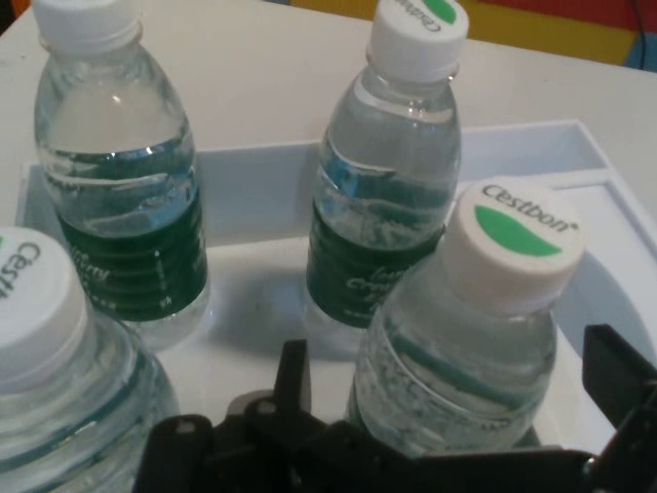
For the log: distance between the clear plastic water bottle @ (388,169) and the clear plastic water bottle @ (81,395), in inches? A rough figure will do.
approximately 5 in
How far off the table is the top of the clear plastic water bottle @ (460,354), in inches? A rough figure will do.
approximately 7 in
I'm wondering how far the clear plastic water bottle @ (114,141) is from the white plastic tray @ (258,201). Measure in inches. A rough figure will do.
approximately 5 in
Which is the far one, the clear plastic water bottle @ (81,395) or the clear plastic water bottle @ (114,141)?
the clear plastic water bottle @ (114,141)
